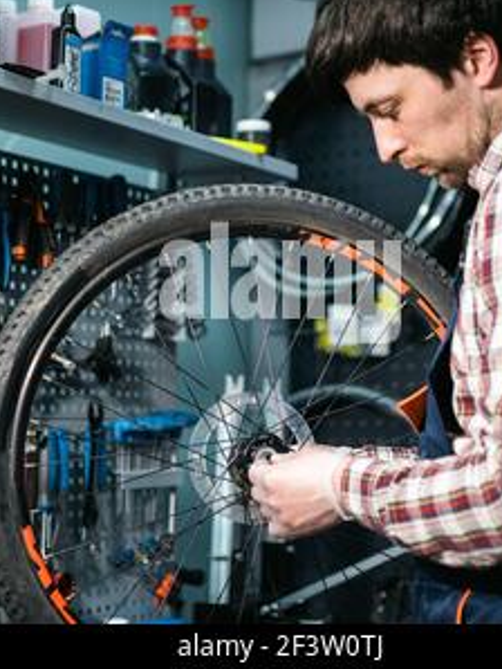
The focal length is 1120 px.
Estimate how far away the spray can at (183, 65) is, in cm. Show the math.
Edges: (182, 3), (186, 125)
Physical size across the view: about 26.3 cm
Size in pixels = sqrt((186 - 182)^2 + (125 - 3)^2) = 122 px
Depth = focal length * physical size / size in pixels = 1120 * 26.3 / 122 = 241.4 cm
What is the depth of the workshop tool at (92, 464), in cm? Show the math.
Edges: (96, 400), (90, 530)
Physical size across the view: about 25.6 cm
Size in pixels = sqrt((96 - 90)^2 + (530 - 400)^2) = 130 px
Depth = focal length * physical size / size in pixels = 1120 * 25.6 / 130 = 220.6 cm
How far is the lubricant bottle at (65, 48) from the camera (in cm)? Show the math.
Edges: (69, 4), (67, 90)
Physical size across the view: about 15.1 cm
Size in pixels = sqrt((69 - 67)^2 + (90 - 4)^2) = 86 px
Depth = focal length * physical size / size in pixels = 1120 * 15.1 / 86 = 196.7 cm
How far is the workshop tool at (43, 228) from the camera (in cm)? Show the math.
Edges: (39, 197), (45, 268)
Physical size across the view: about 13.6 cm
Size in pixels = sqrt((45 - 39)^2 + (268 - 197)^2) = 71 px
Depth = focal length * physical size / size in pixels = 1120 * 13.6 / 71 = 214.5 cm
